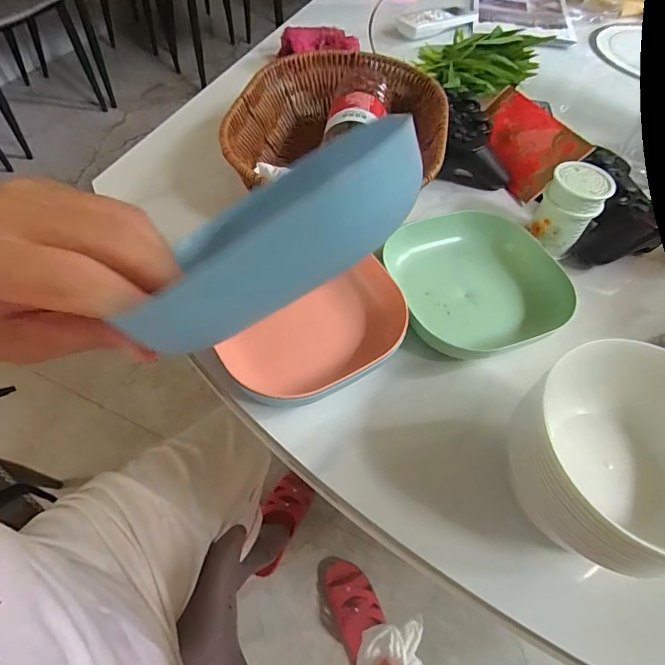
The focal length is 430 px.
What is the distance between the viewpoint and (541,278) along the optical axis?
365mm

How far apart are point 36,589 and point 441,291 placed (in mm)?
338

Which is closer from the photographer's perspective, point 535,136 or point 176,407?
point 535,136

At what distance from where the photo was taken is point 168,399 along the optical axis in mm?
1086

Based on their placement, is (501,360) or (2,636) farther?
(501,360)

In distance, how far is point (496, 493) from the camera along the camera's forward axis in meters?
0.29

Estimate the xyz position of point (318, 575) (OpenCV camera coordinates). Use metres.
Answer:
(-0.029, 0.513, 0.916)

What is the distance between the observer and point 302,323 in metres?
0.32

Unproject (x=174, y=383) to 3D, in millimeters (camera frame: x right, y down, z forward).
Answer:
(-394, 128, 1086)

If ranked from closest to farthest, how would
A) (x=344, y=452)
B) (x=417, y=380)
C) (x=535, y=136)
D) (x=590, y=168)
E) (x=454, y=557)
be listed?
(x=454, y=557)
(x=344, y=452)
(x=417, y=380)
(x=590, y=168)
(x=535, y=136)

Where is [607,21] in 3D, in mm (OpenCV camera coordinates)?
(500, -565, 789)

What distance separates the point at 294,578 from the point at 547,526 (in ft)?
2.60

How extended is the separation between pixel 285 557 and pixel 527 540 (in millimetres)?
777

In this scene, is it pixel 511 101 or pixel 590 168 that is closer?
pixel 590 168

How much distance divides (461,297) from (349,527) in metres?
0.76

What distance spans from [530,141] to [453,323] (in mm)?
251

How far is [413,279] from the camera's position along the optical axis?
38.0 cm

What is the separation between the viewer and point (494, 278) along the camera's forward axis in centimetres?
38.3

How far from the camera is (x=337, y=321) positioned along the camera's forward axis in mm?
331

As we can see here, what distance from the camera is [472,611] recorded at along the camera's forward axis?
86.0 centimetres

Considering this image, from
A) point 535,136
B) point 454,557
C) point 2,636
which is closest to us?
point 2,636

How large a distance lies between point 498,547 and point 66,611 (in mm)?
256

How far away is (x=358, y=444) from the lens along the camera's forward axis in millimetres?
297
